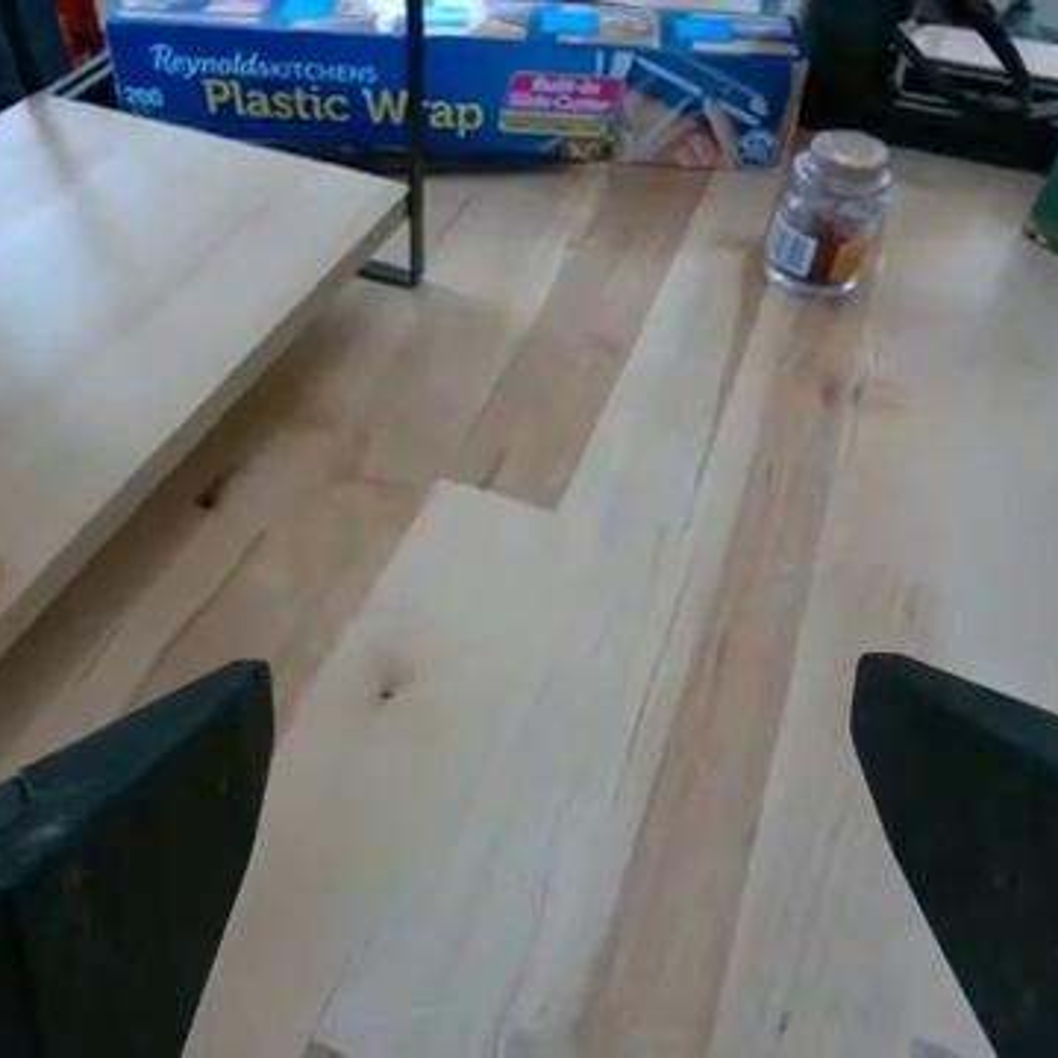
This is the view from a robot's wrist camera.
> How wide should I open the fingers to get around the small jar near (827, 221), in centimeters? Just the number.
4.2
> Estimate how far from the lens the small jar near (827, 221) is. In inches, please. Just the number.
15.5
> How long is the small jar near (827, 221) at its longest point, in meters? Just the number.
0.068
